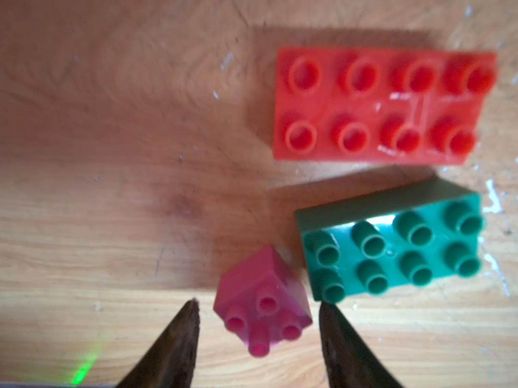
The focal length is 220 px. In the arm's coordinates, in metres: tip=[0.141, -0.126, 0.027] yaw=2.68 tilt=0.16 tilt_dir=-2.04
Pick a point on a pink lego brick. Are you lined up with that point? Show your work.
Pink lego brick: at (261, 306)
Going straight down, the gripper lands at: (255, 310)
Error right in the image ~ 0.002 m
Error up in the image ~ 0.011 m
Image right, in the arm's axes = (cos(yaw), sin(yaw)) = (cos(2.68), sin(2.68)) = (-0.895, 0.445)
Image up, in the arm's axes = (-sin(yaw), cos(yaw)) = (-0.445, -0.895)
Move = error right * image right + error up * image up = 0.002 * (-0.895, 0.445) + 0.011 * (-0.445, -0.895) = (-0.007, -0.009) m
New position = tip + move = (0.141, -0.126) + (-0.007, -0.009) = (0.134, -0.135) m
Length of the move = sqrt((-0.007)**2 + (-0.009)**2) = 0.011 m
Lined up (within 0.02 m)? 0.011 < 0.02, so yes
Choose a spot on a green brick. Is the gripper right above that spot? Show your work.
Green brick: at (382, 240)
Going straight down, the gripper lands at: (255, 310)
Error right in the image ~ 0.046 m
Error up in the image ~ 0.036 m
Image right, in the arm's axes = (cos(yaw), sin(yaw)) = (cos(2.68), sin(2.68)) = (-0.895, 0.445)
Image up, in the arm's axes = (-sin(yaw), cos(yaw)) = (-0.445, -0.895)
Move = error right * image right + error up * image up = 0.046 * (-0.895, 0.445) + 0.036 * (-0.445, -0.895) = (-0.057, -0.012) m
New position = tip + move = (0.141, -0.126) + (-0.057, -0.012) = (0.084, -0.138) m
Length of the move = sqrt((-0.057)**2 + (-0.012)**2) = 0.058 m
Lined up (within 0.02 m)? 0.058 >= 0.02, so no
